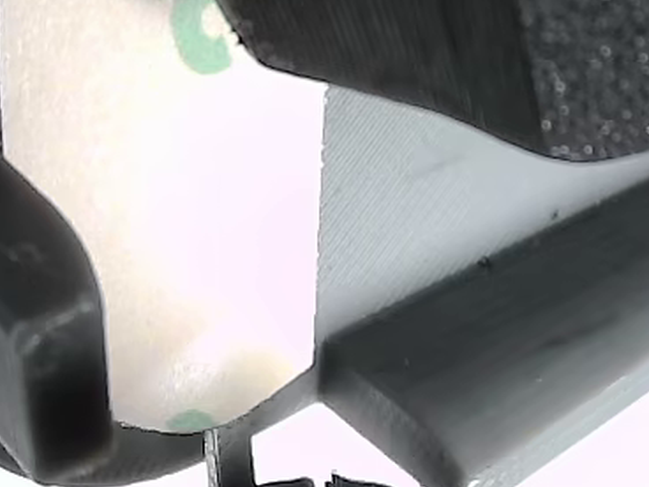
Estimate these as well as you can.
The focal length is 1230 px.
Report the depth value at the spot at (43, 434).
69 millimetres, roughly.
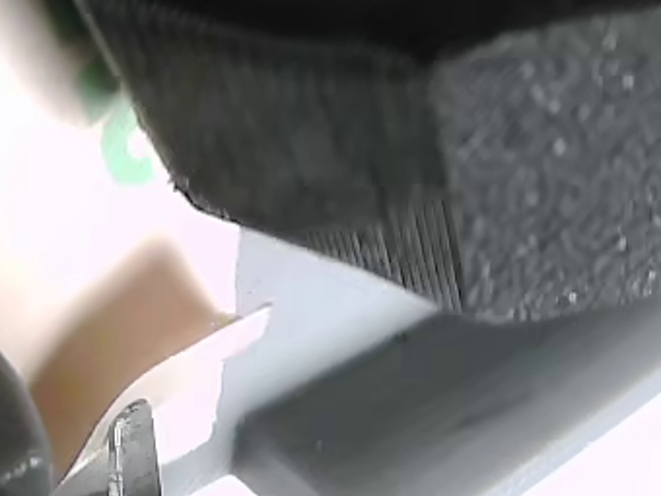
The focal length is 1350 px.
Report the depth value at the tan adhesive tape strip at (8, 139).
90 millimetres, roughly.
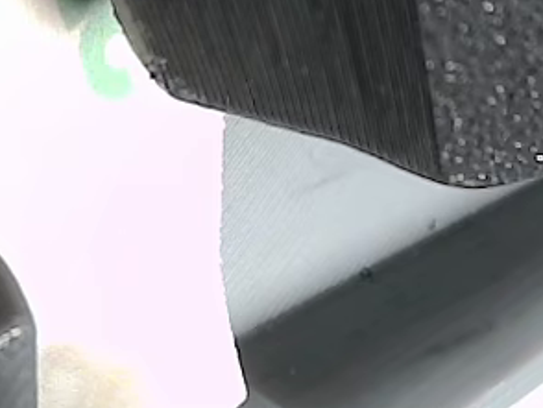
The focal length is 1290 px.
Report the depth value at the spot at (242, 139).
118 millimetres, roughly.
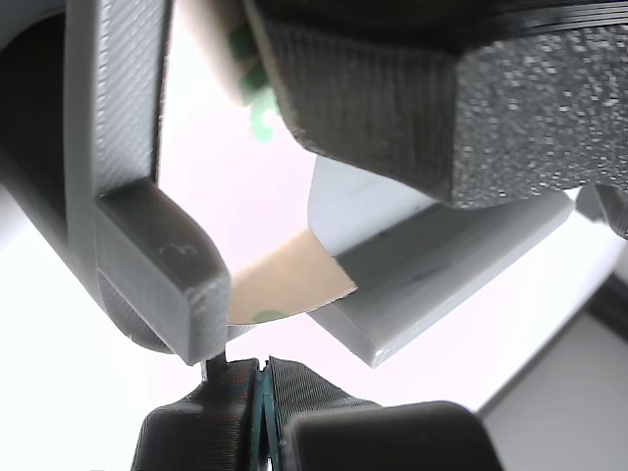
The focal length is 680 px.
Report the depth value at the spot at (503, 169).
75 millimetres, roughly.
